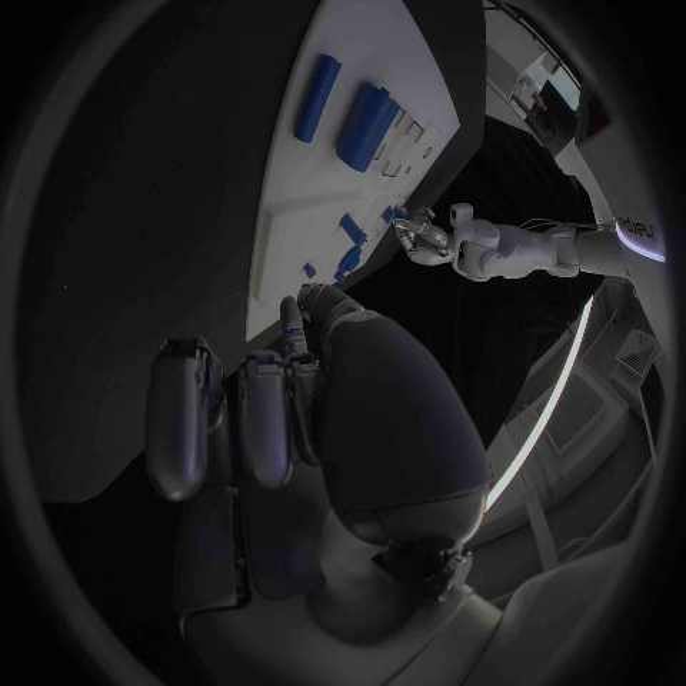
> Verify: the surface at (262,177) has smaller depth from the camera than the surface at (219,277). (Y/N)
Y
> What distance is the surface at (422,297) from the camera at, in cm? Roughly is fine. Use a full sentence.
The distance from the camera to the surface at (422,297) comes out to 87 cm.
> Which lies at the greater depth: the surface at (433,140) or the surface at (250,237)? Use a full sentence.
Measured from the camera, the farther of the surface at (433,140) and the surface at (250,237) is the surface at (433,140).
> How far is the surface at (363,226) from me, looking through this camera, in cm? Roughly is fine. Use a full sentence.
Measured from the camera, the surface at (363,226) is 32 cm away.
